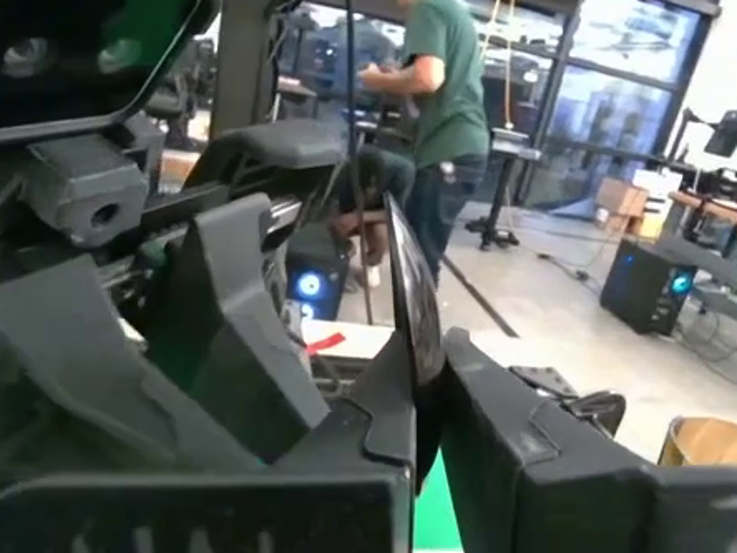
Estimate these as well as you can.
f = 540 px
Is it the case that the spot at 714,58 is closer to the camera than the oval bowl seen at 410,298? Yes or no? no
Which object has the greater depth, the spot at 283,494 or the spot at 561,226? spot at 561,226
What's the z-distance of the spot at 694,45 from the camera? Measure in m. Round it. 4.9
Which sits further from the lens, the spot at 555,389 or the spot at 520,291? spot at 520,291
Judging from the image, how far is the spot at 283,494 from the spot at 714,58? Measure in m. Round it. 6.0
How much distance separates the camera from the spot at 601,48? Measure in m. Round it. 4.8
